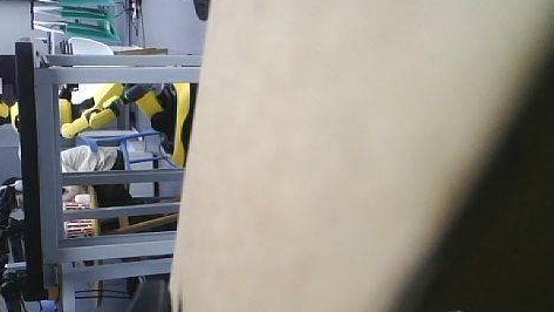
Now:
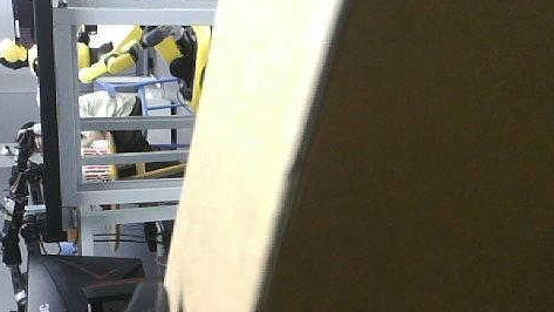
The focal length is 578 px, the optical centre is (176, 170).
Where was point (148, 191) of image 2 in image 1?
[130, 246]
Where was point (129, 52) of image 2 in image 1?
[110, 107]
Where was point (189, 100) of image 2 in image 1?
[170, 152]
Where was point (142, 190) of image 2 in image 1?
[124, 245]
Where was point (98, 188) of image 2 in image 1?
[81, 243]
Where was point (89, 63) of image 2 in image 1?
[71, 119]
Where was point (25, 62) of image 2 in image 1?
[7, 119]
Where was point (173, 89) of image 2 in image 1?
[155, 142]
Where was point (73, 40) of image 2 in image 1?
[55, 97]
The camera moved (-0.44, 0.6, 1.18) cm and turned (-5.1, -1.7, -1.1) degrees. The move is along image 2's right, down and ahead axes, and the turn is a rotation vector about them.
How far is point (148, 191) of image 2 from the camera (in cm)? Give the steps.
Match in image 1: (130, 246)
Lens distortion: small
Corrected for the turn = (130, 246) rotated by (5.1, 1.7, 1.1) degrees = (147, 193)
Disparity in y = 193 - 191 = 2 px, too small to triangulate
Estimated depth ≈ 192.7 cm
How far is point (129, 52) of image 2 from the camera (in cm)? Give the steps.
Match in image 1: (110, 107)
Lens distortion: small
Corrected for the turn = (110, 107) rotated by (5.1, 1.7, 1.1) degrees = (128, 53)
Disparity in x = 128 - 129 = -1 px, too small to triangulate
Estimated depth ≈ 326.6 cm
